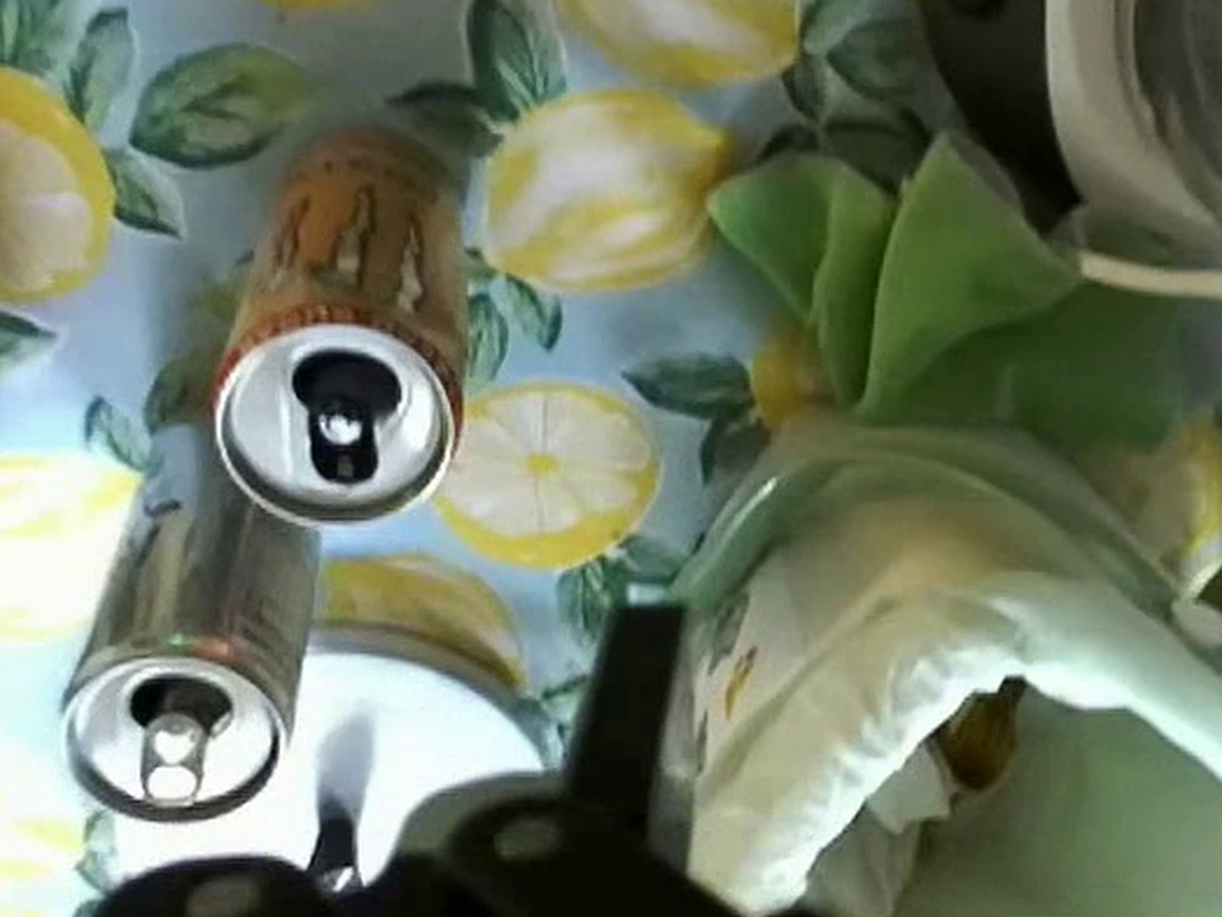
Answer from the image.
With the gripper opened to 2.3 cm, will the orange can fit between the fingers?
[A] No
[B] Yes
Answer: A
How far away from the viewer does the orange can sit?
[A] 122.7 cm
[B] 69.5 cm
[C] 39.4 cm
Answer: C
